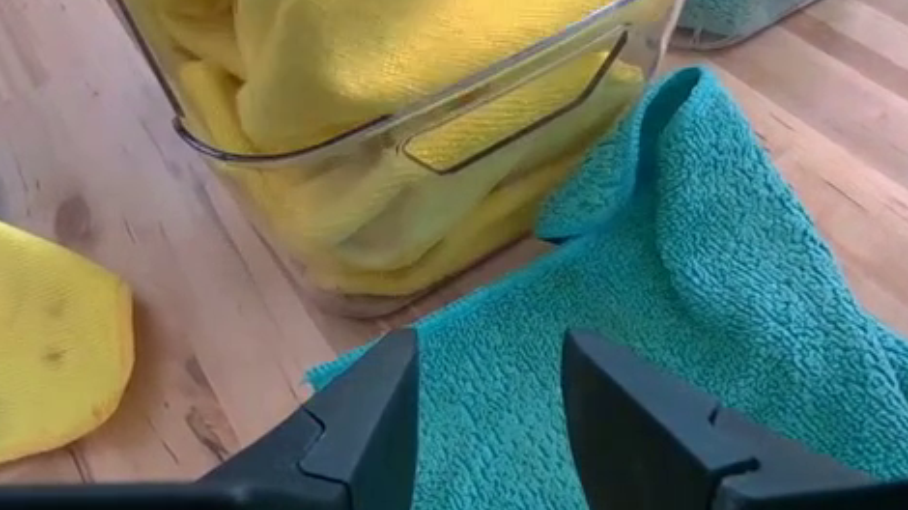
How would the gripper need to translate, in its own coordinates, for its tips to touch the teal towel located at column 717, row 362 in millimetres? Right 83mm; down 53mm; forward 88mm
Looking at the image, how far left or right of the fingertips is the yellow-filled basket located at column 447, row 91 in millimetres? Left 8mm
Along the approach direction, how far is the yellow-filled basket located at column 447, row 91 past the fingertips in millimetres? 79mm
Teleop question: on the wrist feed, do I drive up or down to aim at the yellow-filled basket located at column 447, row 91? Up
